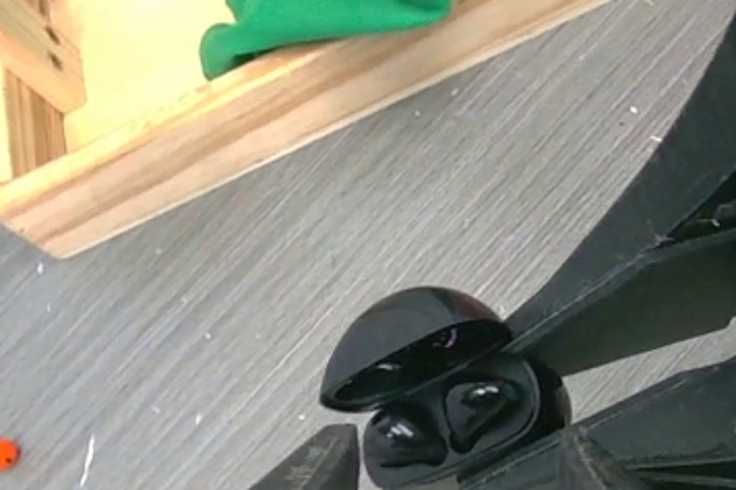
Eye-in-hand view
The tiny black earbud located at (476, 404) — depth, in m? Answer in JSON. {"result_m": 0.167}
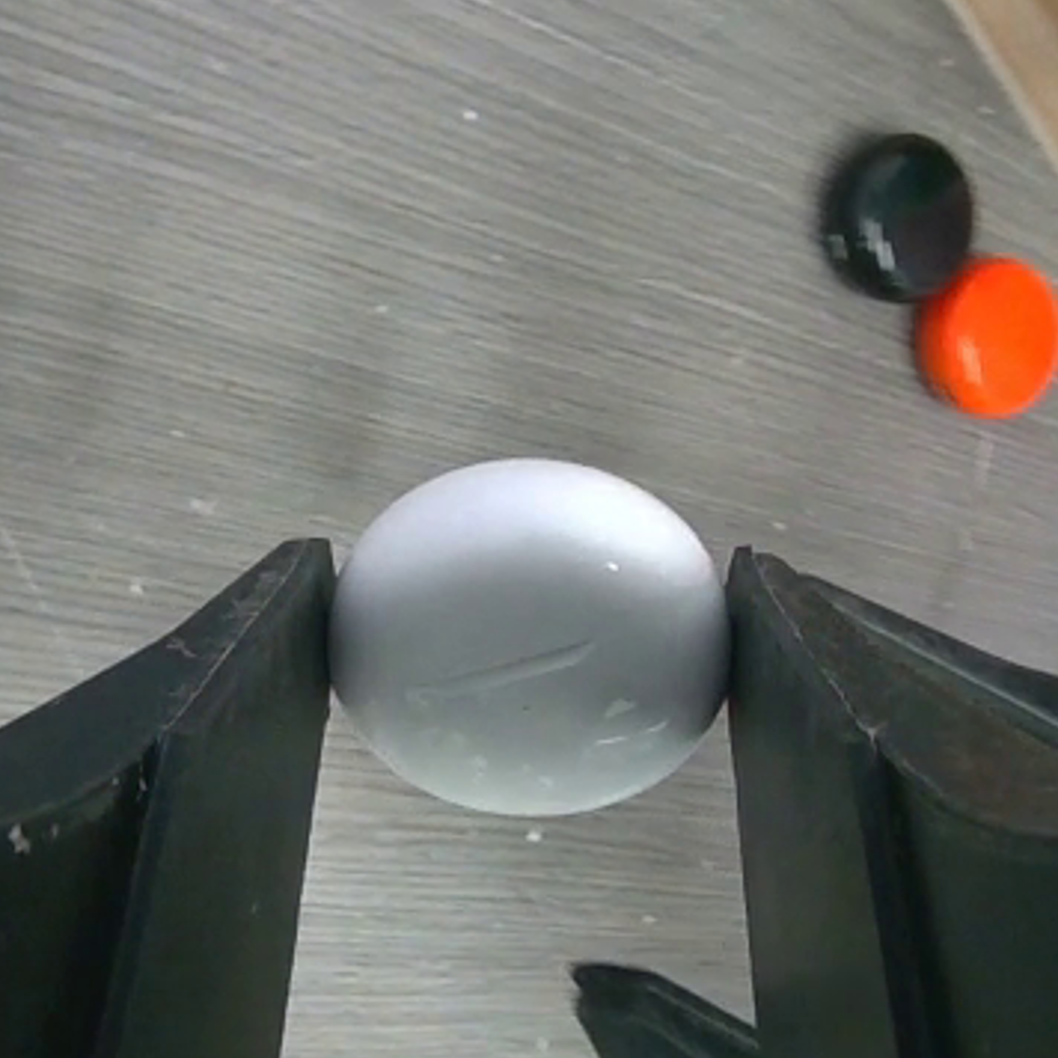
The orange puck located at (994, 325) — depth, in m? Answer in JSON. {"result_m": 0.348}
